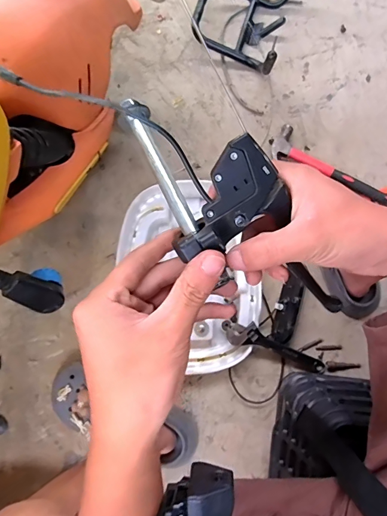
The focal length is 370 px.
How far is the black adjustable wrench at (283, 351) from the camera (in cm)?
68.7
